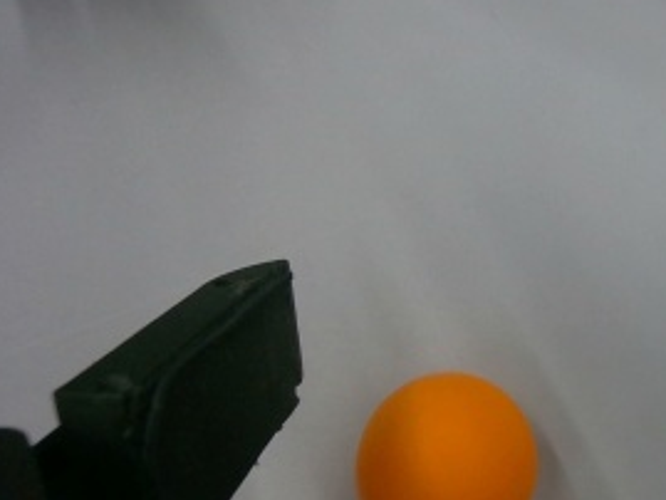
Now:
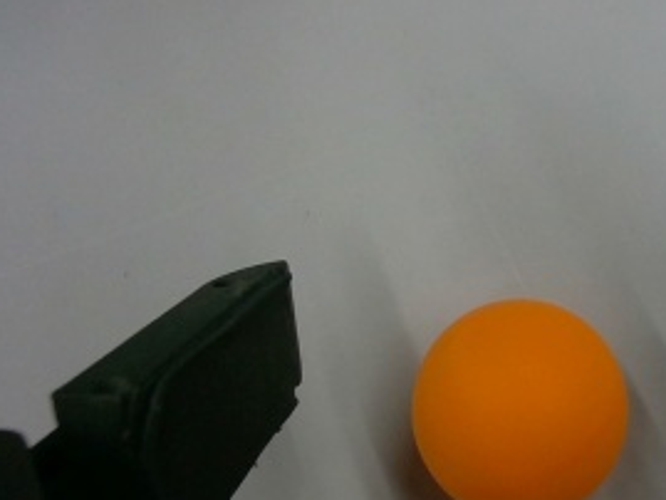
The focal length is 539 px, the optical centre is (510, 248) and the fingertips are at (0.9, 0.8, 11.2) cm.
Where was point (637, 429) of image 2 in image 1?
[547, 480]
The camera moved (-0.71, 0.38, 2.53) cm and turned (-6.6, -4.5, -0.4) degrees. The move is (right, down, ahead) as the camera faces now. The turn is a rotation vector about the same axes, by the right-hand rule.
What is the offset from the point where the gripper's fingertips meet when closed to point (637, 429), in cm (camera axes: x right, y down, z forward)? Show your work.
Same point in image 1: (547, 480)
Lens distortion: small
Without the rotation = (547, 480) rotated by (6.6, 4.5, 0.4) degrees = (586, 412)
Disparity in x = 586 - 637 = -51 px
Pixels from centre = 586 - 510 = 76 px
Depth = (focal length × move right - pixels from centre × move ahead) / disparity = (539 × (-0.71) - 76 × 2.53) / (-51) = (-382.69 - 192.28) / (-51) = -574.97 / (-51) = 11.3 cm
Right of the camera = (x - centre x) × depth / focal length = (637 - 510) × 11.3 / 539 = 2.7 cm
Down from the camera = (y - centre y) × depth / focal length = (429 - 248) × 11.3 / 539 = 3.8 cm
Offset = (right, down, depth) - fingertips = (2.7, 3.8, 11.3) - (0.9, 0.8, 11.2) = (1.8, 3.0, 0.1) cm
Would closing now pinch that exact spot? no
